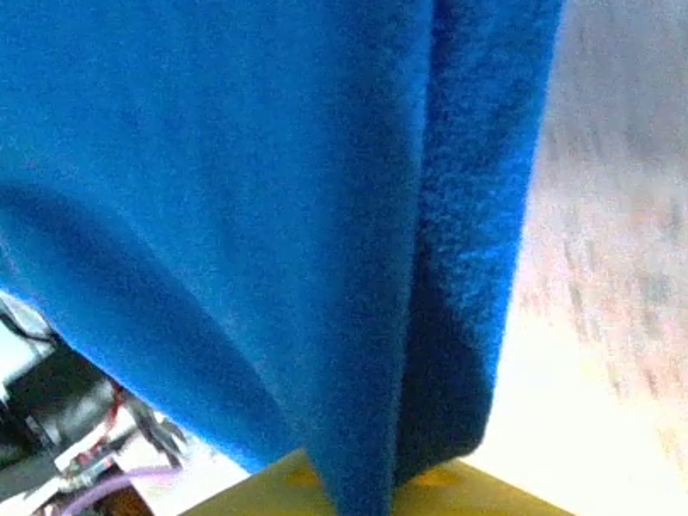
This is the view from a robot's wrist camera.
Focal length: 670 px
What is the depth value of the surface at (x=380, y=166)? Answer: 84 millimeters
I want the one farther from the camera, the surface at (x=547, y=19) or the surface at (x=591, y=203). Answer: the surface at (x=591, y=203)
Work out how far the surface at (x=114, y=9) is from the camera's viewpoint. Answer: 140 millimeters
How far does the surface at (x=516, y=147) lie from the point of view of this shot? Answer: 83 millimeters
